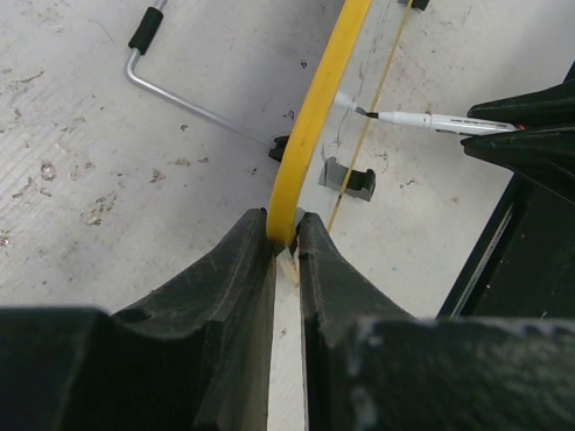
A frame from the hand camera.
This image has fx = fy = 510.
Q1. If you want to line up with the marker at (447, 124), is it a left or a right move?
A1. Right.

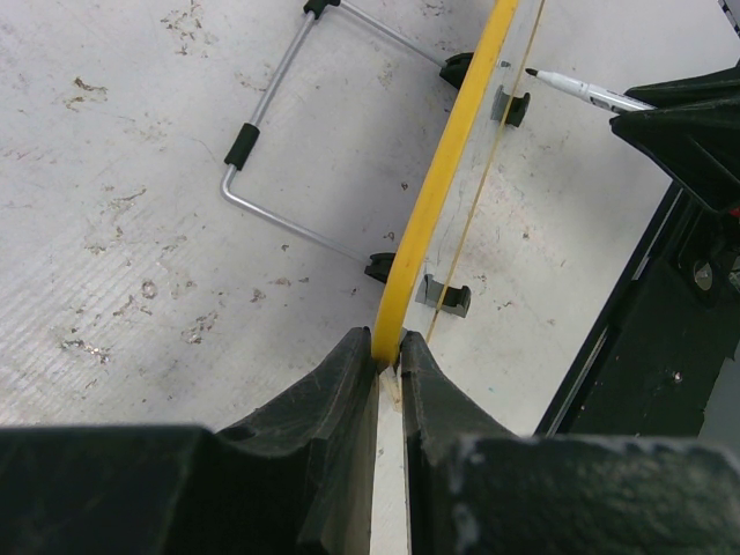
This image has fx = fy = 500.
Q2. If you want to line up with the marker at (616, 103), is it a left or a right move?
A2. Right.

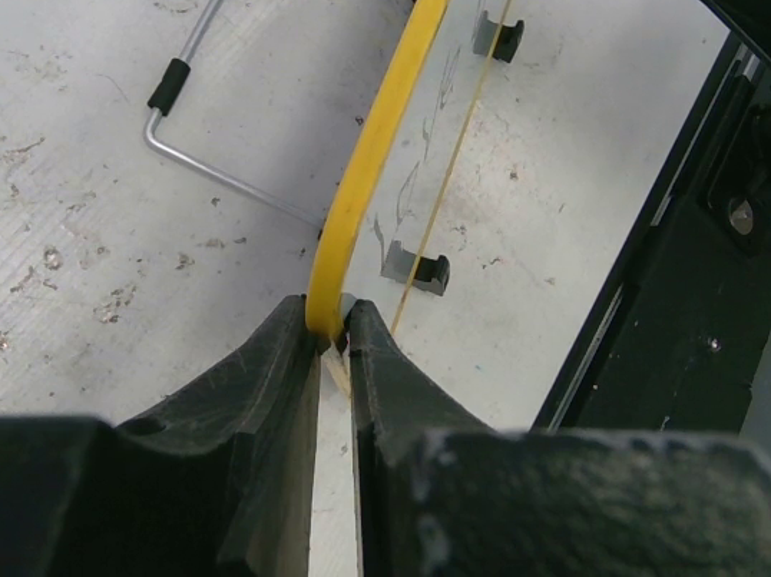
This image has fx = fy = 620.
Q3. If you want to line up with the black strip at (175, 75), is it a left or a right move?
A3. Left.

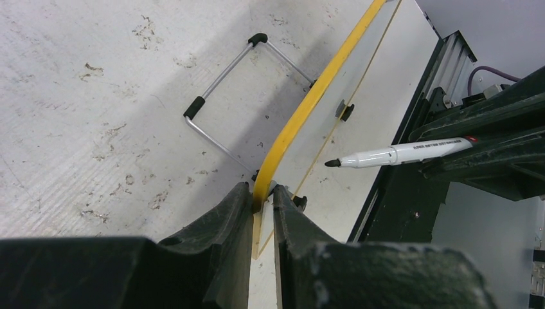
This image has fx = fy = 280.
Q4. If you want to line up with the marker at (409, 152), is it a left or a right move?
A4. Right.

